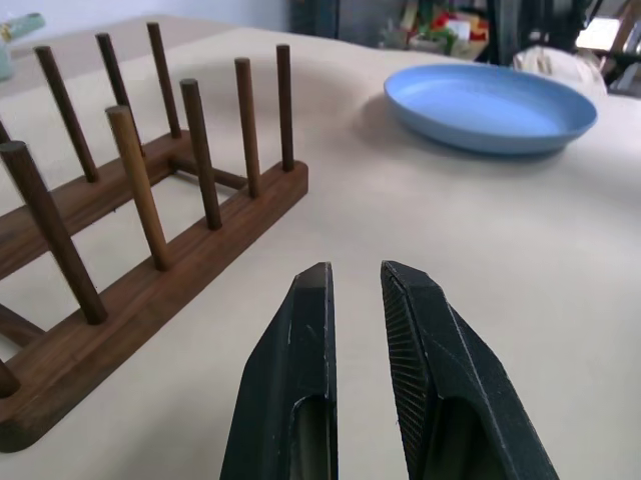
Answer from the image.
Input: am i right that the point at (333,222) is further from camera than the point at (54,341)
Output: Yes
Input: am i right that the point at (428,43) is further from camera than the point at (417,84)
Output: Yes
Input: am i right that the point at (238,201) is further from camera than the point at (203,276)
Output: Yes
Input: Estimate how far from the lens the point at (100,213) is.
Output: Approximately 26.5 cm.
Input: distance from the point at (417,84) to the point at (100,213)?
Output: Around 35.3 cm.
